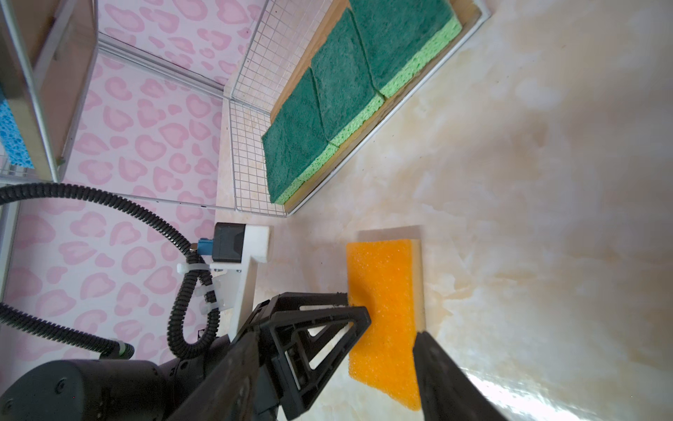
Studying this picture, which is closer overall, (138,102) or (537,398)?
(537,398)

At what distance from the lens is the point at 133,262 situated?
2.091 ft

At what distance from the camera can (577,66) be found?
0.440 ft

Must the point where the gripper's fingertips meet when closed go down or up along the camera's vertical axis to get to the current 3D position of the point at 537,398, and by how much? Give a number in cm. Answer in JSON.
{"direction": "down", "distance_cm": 5.0}

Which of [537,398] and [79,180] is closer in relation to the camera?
[537,398]

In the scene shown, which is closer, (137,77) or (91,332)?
(91,332)

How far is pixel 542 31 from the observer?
14.7 cm

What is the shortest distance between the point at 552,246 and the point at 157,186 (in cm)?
85.2

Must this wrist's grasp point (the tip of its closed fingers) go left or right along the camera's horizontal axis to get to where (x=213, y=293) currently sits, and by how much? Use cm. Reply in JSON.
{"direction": "left", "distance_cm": 9.8}

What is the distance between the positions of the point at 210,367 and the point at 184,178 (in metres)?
0.698

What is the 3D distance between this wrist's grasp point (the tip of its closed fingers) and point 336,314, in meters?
0.095

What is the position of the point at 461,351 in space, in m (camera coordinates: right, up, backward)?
(0.090, -0.092, -0.167)

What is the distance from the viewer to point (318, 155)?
27.1 centimetres

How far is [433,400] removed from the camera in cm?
7.7

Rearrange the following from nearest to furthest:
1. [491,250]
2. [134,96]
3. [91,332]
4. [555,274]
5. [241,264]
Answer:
[555,274] → [491,250] → [241,264] → [91,332] → [134,96]

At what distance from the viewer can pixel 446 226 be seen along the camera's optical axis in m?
0.182

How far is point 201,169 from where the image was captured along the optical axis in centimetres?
76.4

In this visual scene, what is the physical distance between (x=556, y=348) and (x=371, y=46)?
242 millimetres

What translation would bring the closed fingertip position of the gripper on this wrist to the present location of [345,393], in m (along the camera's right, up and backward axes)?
(0.012, -0.127, -0.152)

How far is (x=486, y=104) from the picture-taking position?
0.551 ft

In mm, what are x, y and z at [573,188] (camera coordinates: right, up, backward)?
(133, 12, -131)

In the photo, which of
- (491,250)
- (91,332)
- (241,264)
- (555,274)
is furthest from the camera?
(91,332)

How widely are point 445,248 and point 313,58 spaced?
25.4cm

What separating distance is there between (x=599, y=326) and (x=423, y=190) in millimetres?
122

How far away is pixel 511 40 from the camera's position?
160 mm

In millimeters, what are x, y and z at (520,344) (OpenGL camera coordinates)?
(112, -75, -143)
